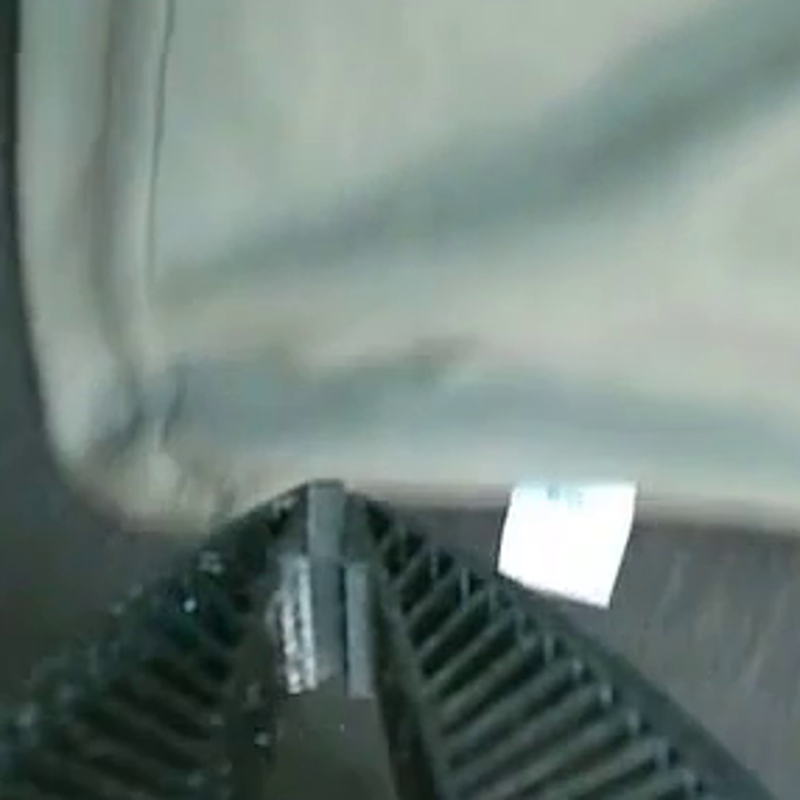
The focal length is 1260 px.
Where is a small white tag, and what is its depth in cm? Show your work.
Position in the image: (563, 538)
Edge pixels: (504, 519), (626, 549)
Apparent span = sqrt((626 - 504)**2 + (549 - 519)**2) = 126 px
Real span ~ 2.0 cm
Depth = focal length * real span / apparent span = 1260 * 2.0 / 126 = 20.0 cm
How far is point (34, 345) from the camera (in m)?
0.199
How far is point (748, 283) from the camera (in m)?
0.186
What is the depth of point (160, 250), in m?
0.191
